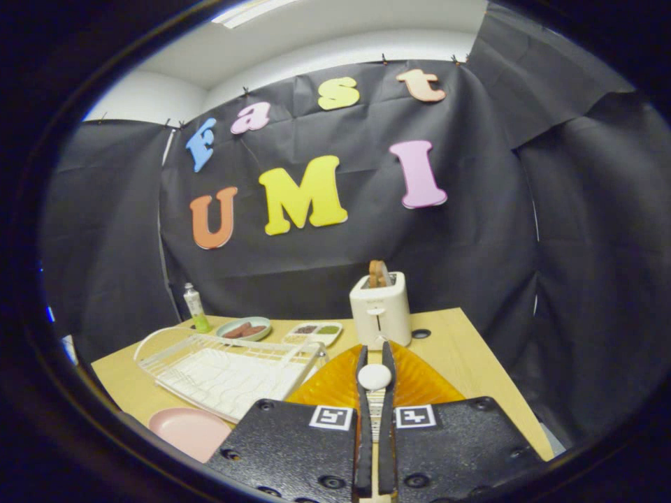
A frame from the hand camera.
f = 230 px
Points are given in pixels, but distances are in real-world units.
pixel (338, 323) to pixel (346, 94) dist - 1089 millimeters
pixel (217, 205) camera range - 936 millimeters
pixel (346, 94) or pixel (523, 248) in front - pixel (523, 248)
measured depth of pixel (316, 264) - 834 millimeters
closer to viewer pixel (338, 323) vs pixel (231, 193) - pixel (338, 323)
